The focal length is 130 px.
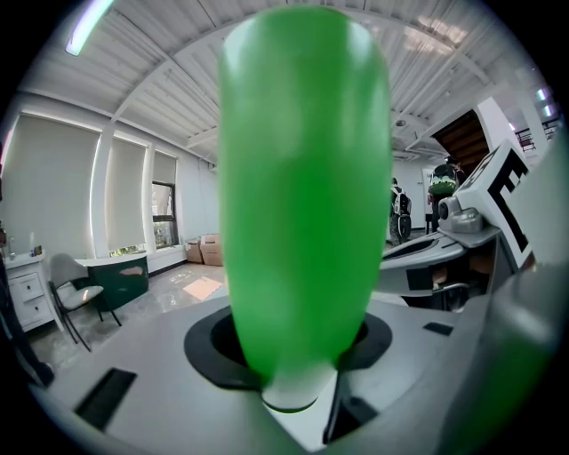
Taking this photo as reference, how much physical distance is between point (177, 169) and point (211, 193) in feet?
3.919

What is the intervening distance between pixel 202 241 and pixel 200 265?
512 millimetres

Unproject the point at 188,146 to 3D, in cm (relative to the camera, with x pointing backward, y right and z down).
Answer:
(-230.3, -207.1, -176.4)

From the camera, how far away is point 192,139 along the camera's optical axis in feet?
7.449

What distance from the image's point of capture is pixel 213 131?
2.170m

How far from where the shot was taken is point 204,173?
3306 millimetres

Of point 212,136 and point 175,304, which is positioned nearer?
point 175,304

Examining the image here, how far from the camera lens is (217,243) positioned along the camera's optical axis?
7.882 ft

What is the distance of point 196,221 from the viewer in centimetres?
303.4

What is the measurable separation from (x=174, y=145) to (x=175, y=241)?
222.1 cm

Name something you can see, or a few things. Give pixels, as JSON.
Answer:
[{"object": "bottle", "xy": [301, 195]}]

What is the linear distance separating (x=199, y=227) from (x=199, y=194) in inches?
34.36

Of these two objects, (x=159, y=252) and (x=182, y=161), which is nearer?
(x=159, y=252)

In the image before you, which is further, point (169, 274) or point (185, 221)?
point (185, 221)

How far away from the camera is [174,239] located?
2.633 meters

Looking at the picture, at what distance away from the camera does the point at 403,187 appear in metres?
3.037

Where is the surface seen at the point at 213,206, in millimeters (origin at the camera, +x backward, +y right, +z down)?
(-3663, -2061, -597)

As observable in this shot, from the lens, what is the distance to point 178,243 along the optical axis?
2662mm
